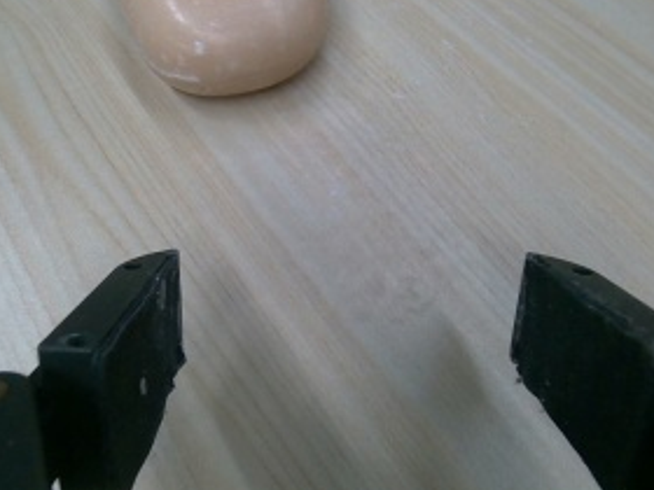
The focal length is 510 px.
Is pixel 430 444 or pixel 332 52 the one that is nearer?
pixel 430 444

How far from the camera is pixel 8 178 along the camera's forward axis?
0.430ft

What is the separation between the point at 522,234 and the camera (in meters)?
0.13

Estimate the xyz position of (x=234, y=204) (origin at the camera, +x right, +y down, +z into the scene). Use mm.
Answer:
(-24, -11, 132)

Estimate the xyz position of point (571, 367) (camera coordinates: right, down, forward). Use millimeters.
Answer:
(38, 19, 82)

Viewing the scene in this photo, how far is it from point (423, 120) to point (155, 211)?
78 mm

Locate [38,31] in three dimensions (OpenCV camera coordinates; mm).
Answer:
(-87, -65, 148)

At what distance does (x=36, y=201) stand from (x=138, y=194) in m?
0.03

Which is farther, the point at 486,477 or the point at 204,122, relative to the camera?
the point at 204,122

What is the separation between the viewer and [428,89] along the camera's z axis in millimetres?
147

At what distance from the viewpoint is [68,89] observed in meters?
0.14

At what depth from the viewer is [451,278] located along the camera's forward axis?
0.421 feet

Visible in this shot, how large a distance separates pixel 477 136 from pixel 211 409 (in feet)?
0.33

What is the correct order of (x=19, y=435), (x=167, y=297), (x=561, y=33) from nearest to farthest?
1. (x=19, y=435)
2. (x=167, y=297)
3. (x=561, y=33)

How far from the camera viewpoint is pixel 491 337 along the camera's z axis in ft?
0.41

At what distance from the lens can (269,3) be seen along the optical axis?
12.4 centimetres

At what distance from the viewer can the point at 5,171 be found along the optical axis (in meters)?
0.13

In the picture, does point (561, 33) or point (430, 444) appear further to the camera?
point (561, 33)

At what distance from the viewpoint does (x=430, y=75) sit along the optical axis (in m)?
0.15

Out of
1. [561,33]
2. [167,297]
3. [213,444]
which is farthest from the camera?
[561,33]

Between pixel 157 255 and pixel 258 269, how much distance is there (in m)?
0.04

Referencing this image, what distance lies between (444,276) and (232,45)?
7.7cm

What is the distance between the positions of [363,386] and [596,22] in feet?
0.43
